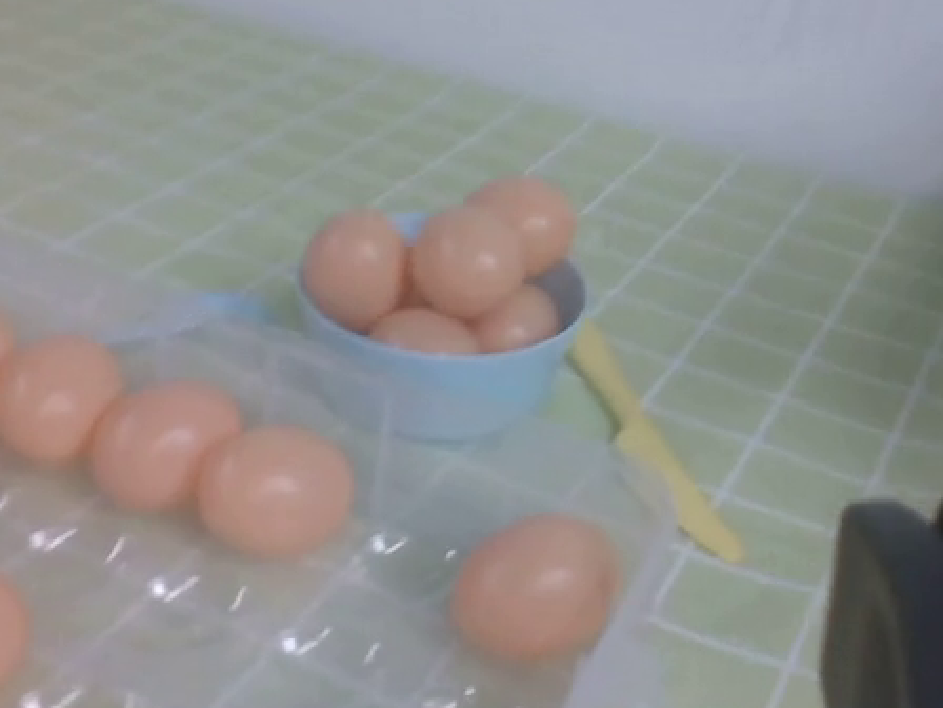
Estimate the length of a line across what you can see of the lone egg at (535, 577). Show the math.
True size ≈ 4.6 cm
Edge pixels: (535, 515), (535, 662)
Size in pixels = 662 - 515 = 147 px
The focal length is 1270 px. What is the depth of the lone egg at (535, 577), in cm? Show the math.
Distance = focal length × true size / size in pixels = 1270 × 4.6 / 147 = 39.7 cm
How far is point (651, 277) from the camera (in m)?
0.63
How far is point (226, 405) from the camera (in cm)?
45.3
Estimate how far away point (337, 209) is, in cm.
68.2
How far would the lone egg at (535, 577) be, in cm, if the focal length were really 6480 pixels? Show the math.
Distance = focal length × true size / size in pixels = 6480 × 4.6 / 147 = 202.8 cm
